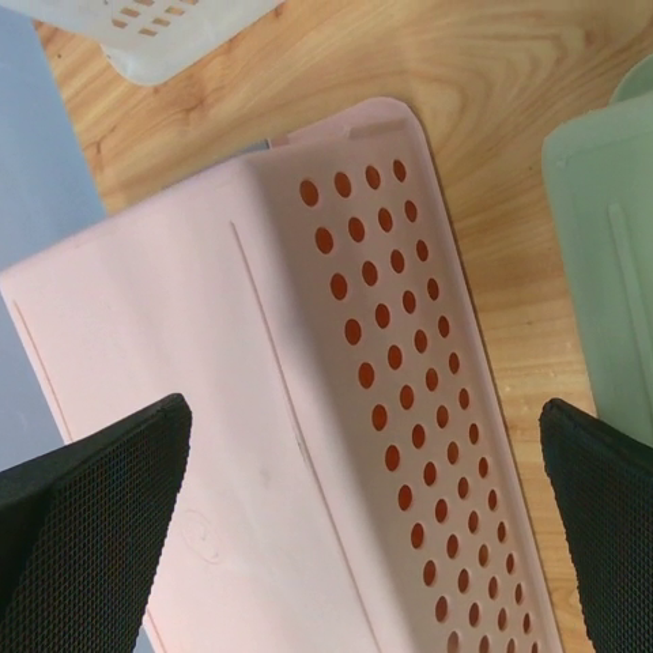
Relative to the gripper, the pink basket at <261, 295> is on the left.
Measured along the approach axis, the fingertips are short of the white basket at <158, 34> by 19 cm.
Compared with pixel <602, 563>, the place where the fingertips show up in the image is higher.
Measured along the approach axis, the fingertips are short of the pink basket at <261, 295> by 4 cm.
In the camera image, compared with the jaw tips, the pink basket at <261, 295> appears higher.
